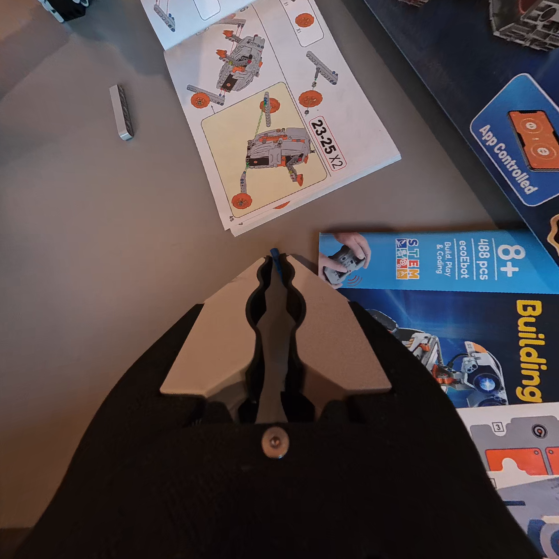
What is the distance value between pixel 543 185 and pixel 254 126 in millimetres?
172

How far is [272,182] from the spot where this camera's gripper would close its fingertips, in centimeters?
5.9

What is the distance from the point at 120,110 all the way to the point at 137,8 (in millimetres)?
121

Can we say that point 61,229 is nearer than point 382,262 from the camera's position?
No

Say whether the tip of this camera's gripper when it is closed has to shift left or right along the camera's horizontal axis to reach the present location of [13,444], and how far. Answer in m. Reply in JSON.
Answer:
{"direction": "left", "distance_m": 0.197}

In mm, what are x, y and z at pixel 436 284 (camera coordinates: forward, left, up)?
(134, -90, -3)

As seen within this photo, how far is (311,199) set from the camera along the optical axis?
0.531ft

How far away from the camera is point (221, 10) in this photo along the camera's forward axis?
0.198 m

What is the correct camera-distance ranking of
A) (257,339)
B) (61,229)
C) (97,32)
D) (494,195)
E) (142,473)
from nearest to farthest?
1. (142,473)
2. (257,339)
3. (494,195)
4. (61,229)
5. (97,32)

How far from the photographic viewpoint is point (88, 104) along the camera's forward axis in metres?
0.219

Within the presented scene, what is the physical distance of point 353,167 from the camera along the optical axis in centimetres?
15.9

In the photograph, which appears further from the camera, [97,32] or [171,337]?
[97,32]

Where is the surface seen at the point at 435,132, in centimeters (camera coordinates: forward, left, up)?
(15.3, -10.1, 9.6)

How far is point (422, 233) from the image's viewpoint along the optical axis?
0.458 feet

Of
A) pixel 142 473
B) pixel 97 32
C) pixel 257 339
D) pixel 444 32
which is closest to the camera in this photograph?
pixel 142 473

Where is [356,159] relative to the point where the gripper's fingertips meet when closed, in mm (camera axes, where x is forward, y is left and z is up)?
(6, -54, 69)

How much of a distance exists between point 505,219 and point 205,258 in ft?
0.621

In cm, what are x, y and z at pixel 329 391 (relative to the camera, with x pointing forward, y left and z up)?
(6.5, -1.4, -3.1)

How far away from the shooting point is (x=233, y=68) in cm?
18.5

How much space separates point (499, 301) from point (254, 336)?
0.136m

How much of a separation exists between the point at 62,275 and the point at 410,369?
25.1cm

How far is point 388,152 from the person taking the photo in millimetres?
156

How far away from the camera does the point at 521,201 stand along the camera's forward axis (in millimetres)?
113

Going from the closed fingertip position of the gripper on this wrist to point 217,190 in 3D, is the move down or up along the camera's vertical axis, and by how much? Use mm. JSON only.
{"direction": "up", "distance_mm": 54}

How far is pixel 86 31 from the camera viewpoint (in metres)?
0.235

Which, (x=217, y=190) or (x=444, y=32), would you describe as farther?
(x=217, y=190)

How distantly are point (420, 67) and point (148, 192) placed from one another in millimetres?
201
